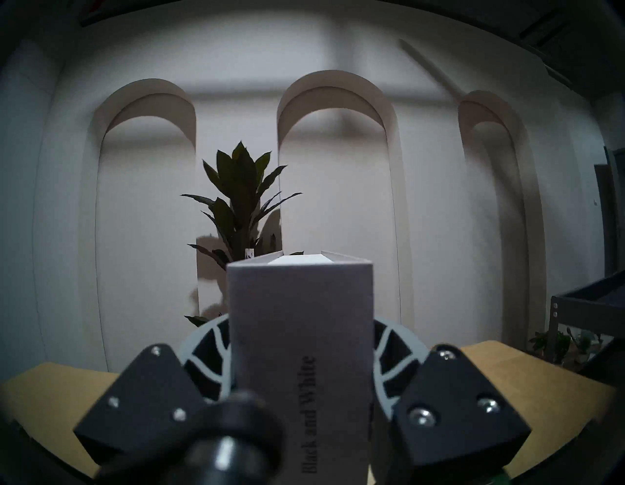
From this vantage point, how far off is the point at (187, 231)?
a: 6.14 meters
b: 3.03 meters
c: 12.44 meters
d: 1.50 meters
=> d
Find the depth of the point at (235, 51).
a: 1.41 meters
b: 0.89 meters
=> a
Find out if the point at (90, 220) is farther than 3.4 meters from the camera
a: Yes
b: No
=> b
